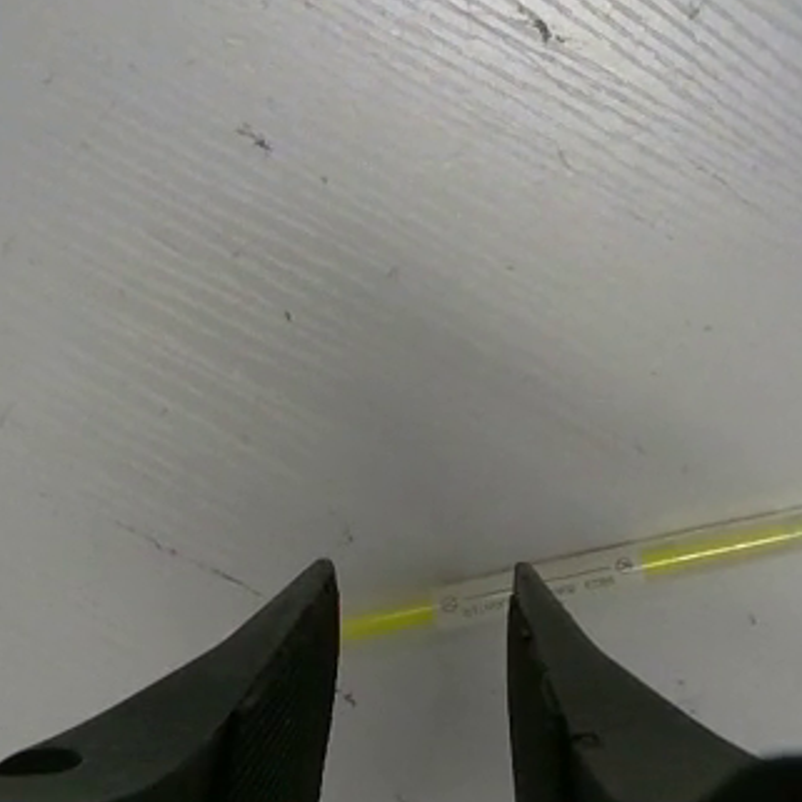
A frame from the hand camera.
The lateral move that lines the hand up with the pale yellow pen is 1.5 inches right.
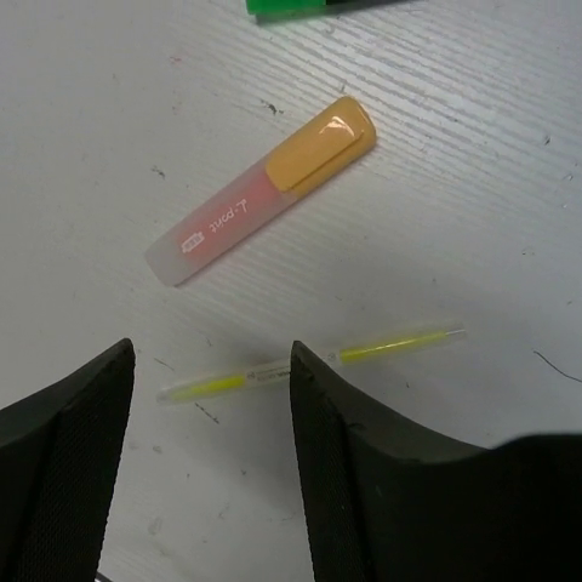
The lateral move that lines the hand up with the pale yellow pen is 0.9 inches right.
